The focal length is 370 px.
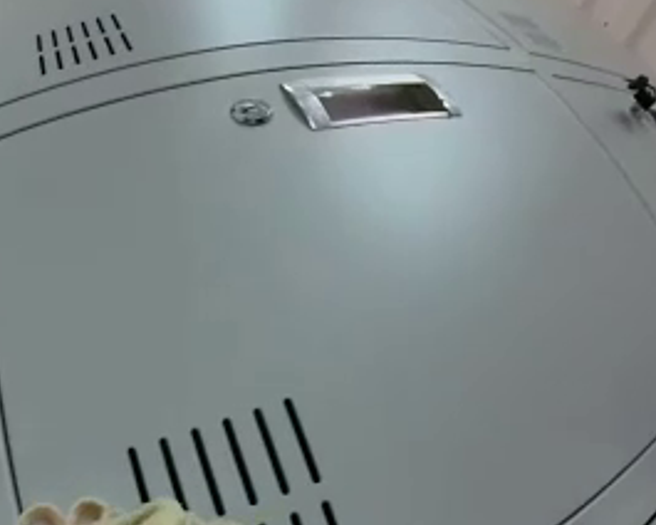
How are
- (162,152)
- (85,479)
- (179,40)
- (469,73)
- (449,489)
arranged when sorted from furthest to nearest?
(469,73) → (179,40) → (162,152) → (449,489) → (85,479)

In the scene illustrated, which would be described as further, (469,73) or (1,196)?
(469,73)

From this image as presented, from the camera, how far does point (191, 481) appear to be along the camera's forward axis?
0.10 metres

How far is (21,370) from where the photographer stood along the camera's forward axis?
9.5 centimetres

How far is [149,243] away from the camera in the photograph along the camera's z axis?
0.449 feet

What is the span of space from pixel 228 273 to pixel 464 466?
0.11m

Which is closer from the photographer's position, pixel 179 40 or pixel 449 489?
pixel 449 489

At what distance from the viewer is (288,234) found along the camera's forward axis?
0.16 metres

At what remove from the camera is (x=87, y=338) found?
0.359 feet

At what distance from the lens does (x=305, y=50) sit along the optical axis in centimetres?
24.3

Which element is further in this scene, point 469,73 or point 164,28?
point 469,73

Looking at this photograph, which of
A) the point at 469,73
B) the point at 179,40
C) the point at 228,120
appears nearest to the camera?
the point at 228,120

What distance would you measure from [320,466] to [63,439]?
3.40 inches

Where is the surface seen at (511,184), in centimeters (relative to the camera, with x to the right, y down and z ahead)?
(10.3, -4.5, 22.4)

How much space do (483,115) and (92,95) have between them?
23.6 cm

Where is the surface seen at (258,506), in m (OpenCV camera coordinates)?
(-0.017, 0.074, 0.099)

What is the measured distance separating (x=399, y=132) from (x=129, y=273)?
0.16 metres

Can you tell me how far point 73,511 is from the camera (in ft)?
0.26

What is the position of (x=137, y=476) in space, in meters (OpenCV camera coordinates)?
(-0.055, 0.065, 0.091)

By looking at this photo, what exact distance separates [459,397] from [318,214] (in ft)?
0.30

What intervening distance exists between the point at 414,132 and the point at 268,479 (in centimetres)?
19.2

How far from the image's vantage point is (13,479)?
0.07 m

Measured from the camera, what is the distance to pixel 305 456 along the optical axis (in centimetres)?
11.2
